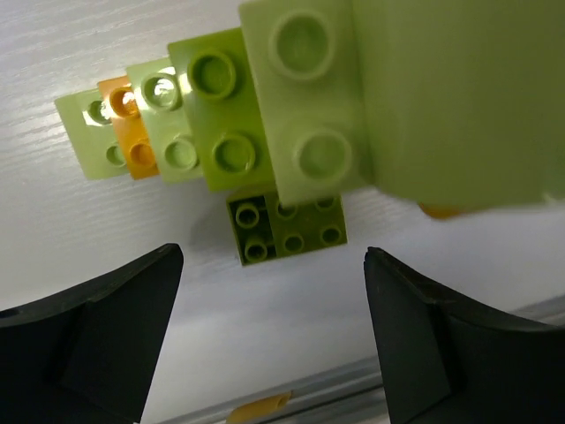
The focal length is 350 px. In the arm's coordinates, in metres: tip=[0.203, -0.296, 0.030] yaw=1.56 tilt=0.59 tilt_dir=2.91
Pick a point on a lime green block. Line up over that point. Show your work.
Lime green block: pixel (210, 64)
Where the gripper would land: (268, 253)
Error right in the image ≈ -0.017 m
Error up in the image ≈ 0.069 m
Image right, in the arm's axes = (cos(yaw), sin(yaw)) = (cos(1.56), sin(1.56)) = (0.011, 1.000)
Image up, in the arm's axes = (-sin(yaw), cos(yaw)) = (-1.000, 0.011)
Move = error right · image right + error up · image up = -0.017 · (0.011, 1.000) + 0.069 · (-1.000, 0.011) = (-0.069, -0.016) m
Goal = tip + move = (0.203, -0.296) + (-0.069, -0.016) = (0.134, -0.312) m
Length of the move = √((-0.069)² + (-0.016)²) = 0.071 m
Already lined up (within 0.02 m)? 0.071 ≥ 0.02, so no
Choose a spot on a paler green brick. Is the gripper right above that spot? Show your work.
Paler green brick: pixel (155, 88)
Where the gripper would land: (268, 253)
Error right in the image ≈ -0.032 m
Error up in the image ≈ 0.065 m
Image right, in the arm's axes = (cos(yaw), sin(yaw)) = (cos(1.56), sin(1.56)) = (0.011, 1.000)
Image up, in the arm's axes = (-sin(yaw), cos(yaw)) = (-1.000, 0.011)
Move = error right · image right + error up · image up = -0.032 · (0.011, 1.000) + 0.065 · (-1.000, 0.011) = (-0.065, -0.031) m
Goal = tip + move = (0.203, -0.296) + (-0.065, -0.031) = (0.138, -0.327) m
Length of the move = √((-0.065)² + (-0.031)²) = 0.072 m
Lined up (within 0.02 m)? 0.072 ≥ 0.02, so no
